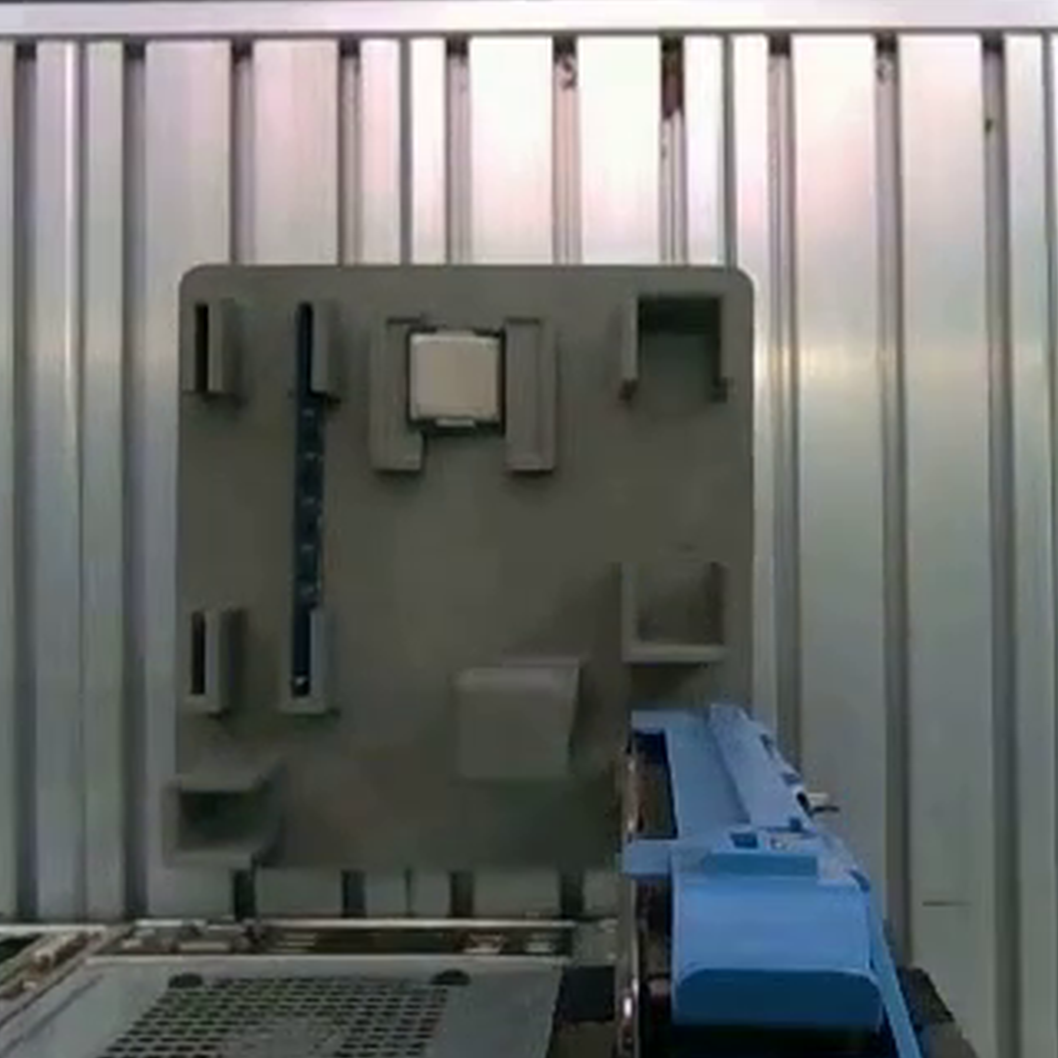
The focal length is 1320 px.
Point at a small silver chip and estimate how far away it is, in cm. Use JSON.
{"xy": [454, 368], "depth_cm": 46.5}
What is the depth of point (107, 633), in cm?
47.9
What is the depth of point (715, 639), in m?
0.442
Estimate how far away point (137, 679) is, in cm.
47.9
